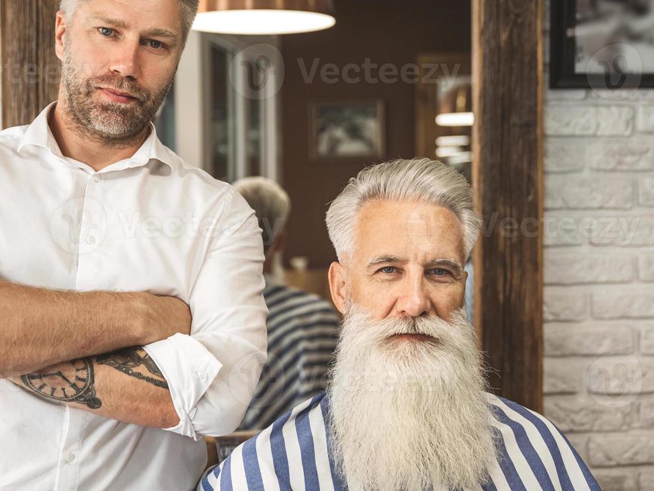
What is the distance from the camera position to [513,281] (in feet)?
7.43

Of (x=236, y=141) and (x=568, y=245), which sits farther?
(x=236, y=141)

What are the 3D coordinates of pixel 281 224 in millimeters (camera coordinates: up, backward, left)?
(75, -3157, 166)

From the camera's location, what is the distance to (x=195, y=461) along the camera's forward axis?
1676mm

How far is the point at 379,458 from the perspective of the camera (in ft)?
4.95

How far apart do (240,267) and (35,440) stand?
48 centimetres

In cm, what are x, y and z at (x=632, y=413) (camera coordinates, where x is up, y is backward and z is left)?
(-46, -237, -83)

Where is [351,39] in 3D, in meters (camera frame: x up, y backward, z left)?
(1.69, -7.04, -0.20)

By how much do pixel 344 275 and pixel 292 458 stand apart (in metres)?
0.38

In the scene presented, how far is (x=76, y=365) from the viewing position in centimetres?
145

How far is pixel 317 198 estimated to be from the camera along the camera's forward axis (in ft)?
23.3

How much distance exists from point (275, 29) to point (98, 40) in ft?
4.93

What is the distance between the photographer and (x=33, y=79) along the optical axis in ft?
6.73

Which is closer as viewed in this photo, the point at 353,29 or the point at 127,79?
the point at 127,79

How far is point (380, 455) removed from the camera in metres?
1.51

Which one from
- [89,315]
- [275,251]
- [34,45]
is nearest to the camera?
[89,315]

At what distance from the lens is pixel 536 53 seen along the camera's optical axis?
7.32 feet

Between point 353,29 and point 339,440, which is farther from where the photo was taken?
point 353,29

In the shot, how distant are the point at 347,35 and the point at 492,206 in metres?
5.06

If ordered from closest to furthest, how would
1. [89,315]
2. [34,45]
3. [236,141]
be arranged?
[89,315] → [34,45] → [236,141]

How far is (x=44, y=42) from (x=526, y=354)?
4.76 feet

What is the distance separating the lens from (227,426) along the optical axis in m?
1.51

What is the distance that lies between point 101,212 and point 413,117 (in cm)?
572
